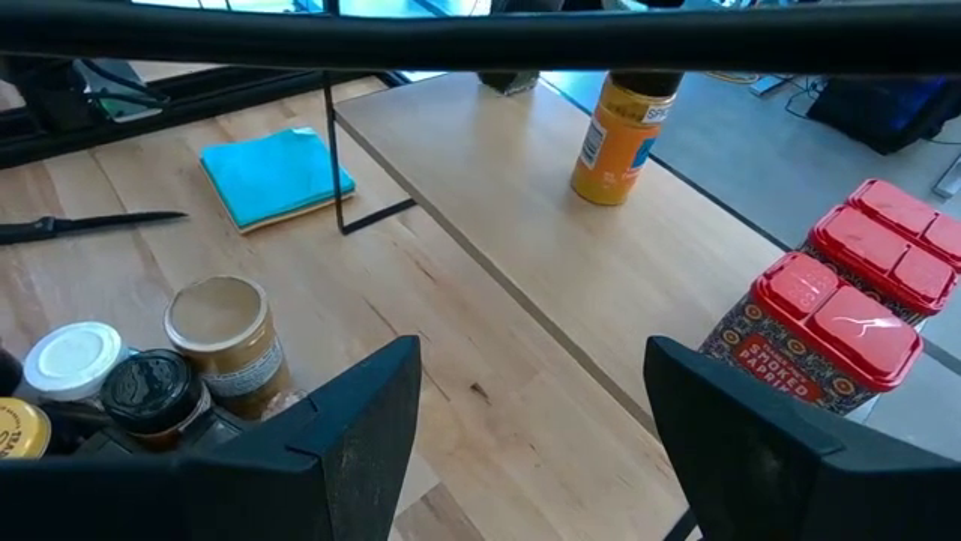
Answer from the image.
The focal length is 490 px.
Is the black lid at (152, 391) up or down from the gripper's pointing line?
down
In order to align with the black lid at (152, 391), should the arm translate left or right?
left
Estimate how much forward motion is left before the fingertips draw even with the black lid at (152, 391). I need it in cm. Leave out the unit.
13
